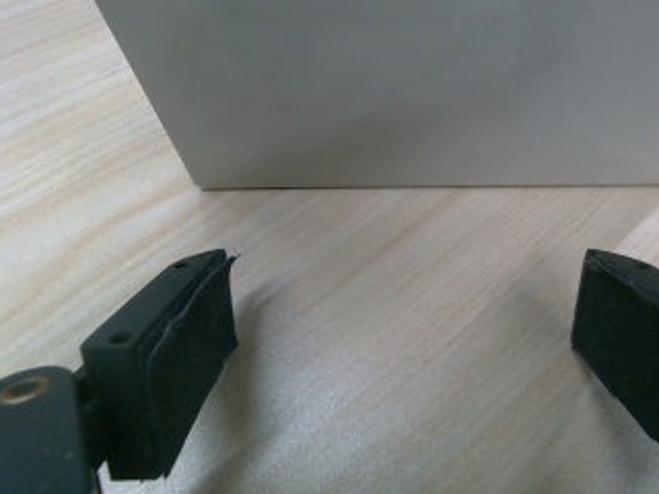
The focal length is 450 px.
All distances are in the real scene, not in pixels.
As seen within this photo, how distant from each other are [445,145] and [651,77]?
0.158 feet

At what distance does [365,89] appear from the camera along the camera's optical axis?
0.338 ft

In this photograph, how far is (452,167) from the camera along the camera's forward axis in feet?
0.404

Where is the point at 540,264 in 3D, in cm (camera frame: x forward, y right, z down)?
(11.7, 5.7, 0.5)

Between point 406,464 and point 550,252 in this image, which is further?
point 550,252

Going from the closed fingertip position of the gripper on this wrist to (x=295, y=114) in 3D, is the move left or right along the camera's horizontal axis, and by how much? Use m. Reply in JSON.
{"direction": "left", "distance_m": 0.025}

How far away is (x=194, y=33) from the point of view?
0.093 m

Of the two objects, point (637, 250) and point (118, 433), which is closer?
point (118, 433)

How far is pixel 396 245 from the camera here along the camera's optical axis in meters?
0.122

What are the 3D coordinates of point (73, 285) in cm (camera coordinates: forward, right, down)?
(12.2, -6.7, 1.0)

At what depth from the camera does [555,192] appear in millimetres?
127

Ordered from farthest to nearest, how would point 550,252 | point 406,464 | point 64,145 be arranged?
point 64,145
point 550,252
point 406,464

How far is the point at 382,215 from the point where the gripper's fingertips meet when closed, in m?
0.022

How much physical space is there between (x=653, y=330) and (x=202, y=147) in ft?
0.352

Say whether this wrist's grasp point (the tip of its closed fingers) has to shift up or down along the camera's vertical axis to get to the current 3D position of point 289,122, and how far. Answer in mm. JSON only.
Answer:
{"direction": "up", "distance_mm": 38}

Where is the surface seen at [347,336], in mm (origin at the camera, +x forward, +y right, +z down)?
(111, 4, 22)

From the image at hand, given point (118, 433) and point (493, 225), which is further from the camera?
point (493, 225)

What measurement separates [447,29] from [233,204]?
7.4 cm

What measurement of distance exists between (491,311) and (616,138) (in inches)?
2.21

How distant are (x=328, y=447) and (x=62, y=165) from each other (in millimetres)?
115

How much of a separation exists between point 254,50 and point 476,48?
0.155 ft

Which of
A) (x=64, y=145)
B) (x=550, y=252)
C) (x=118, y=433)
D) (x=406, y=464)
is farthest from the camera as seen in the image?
(x=64, y=145)

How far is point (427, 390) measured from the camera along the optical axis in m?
0.103

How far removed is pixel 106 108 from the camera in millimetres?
153

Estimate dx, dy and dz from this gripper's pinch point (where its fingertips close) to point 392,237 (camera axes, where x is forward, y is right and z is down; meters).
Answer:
(0.011, 0.000, -0.010)

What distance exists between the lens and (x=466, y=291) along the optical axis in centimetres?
11.5

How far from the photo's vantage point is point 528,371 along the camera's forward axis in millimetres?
104
